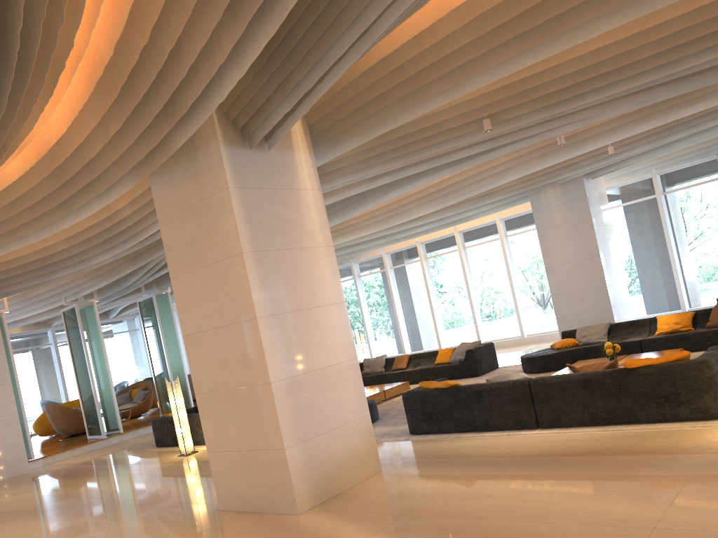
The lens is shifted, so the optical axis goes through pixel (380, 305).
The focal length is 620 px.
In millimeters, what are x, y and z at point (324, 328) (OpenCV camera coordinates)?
(-583, 249, 6442)

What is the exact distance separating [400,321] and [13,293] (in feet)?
35.7

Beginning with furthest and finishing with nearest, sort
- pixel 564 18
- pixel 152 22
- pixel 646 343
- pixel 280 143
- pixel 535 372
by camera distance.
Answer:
pixel 535 372, pixel 646 343, pixel 280 143, pixel 564 18, pixel 152 22

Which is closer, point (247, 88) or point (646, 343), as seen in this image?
point (247, 88)

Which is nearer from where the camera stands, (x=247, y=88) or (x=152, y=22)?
(x=152, y=22)

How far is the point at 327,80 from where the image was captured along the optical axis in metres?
4.91

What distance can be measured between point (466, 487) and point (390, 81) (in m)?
3.82

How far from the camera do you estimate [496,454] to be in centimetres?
641

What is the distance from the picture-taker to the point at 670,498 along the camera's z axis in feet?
14.1

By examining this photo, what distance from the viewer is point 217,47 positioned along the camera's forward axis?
4268 millimetres

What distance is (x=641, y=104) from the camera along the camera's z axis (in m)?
7.76

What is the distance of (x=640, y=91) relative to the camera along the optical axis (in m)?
7.39

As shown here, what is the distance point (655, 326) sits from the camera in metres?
10.8

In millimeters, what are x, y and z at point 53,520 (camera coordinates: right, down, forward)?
(-4090, 2704, 7779)

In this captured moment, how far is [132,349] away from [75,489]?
14.2 meters

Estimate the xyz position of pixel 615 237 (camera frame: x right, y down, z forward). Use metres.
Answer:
(5.25, -1.51, 13.87)

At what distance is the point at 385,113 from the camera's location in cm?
629

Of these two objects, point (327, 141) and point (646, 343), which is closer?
point (327, 141)

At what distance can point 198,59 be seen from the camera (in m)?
4.60

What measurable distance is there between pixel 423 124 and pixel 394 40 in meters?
2.06

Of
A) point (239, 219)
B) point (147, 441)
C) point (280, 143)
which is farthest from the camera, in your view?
point (147, 441)

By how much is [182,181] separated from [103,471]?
677 cm

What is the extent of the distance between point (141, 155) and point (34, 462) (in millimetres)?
10076
